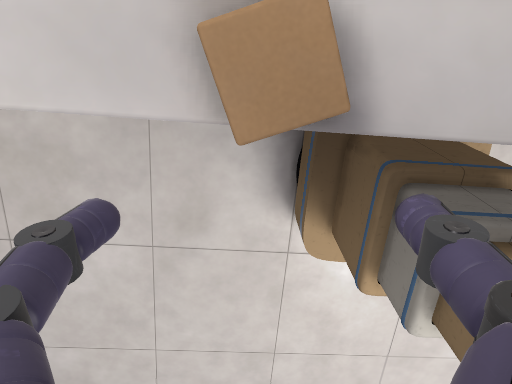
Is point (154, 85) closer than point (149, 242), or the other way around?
point (154, 85)

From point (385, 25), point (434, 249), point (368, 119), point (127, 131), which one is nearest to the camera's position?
point (434, 249)

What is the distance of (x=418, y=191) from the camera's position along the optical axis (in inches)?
28.67

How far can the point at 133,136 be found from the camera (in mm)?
1188

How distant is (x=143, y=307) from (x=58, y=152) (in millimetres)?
666

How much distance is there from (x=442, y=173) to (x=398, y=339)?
107.8 cm

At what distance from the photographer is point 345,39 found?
309 millimetres

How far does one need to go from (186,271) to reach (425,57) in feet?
4.023

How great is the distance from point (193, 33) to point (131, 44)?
0.052 metres

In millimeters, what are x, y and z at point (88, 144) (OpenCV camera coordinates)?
(-541, -154, 1192)

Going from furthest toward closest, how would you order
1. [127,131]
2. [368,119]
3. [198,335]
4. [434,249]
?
1. [198,335]
2. [127,131]
3. [368,119]
4. [434,249]

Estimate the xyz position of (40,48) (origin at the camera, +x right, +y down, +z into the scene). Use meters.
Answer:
(-0.176, -0.117, 0.301)

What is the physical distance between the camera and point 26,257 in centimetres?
9.9

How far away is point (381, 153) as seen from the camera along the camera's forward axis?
83.4 cm

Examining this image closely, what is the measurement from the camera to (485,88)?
0.330 metres

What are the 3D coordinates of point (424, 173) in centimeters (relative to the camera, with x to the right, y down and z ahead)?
(34.6, -3.8, 75.8)

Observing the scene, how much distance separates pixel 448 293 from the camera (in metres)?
0.098

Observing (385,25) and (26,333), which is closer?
(26,333)

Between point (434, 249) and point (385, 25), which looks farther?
point (385, 25)

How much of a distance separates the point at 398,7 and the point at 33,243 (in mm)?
314

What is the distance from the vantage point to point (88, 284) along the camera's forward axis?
1399 millimetres

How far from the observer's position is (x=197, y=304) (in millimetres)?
1458

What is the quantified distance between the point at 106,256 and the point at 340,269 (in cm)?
88.0
